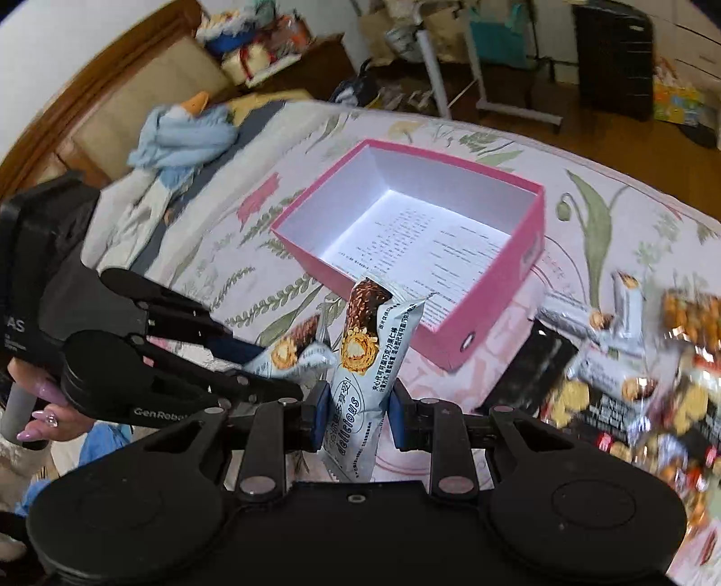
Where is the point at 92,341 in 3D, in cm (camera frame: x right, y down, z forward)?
(-12.0, 1.3, 11.8)

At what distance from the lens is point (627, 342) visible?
263 mm

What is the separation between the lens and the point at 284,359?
7.65 inches

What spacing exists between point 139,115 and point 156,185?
0.388m

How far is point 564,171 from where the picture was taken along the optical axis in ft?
1.384

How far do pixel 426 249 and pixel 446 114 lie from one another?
0.870 metres

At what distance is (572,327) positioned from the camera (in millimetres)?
311

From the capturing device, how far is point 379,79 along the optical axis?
157.8 cm

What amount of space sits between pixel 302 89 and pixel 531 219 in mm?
1213

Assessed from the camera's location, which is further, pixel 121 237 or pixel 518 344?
pixel 121 237

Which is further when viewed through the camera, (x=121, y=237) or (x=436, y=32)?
(x=436, y=32)

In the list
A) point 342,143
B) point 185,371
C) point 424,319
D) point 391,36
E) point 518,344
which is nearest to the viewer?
point 185,371

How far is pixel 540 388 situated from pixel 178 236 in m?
0.864

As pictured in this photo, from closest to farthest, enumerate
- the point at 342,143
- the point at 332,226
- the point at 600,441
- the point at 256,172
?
the point at 600,441, the point at 332,226, the point at 342,143, the point at 256,172

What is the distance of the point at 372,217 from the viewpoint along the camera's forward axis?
1.727 ft

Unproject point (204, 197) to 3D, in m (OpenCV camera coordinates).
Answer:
(-0.416, -0.319, 0.822)

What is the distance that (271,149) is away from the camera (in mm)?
815

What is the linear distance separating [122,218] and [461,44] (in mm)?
1539

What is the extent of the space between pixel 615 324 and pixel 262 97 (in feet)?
4.222

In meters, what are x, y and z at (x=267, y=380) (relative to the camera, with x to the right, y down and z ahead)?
(-0.050, 0.038, 0.183)

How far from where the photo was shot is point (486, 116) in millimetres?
1199

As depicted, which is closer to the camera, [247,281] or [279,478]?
[279,478]

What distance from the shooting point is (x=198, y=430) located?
7.9 centimetres
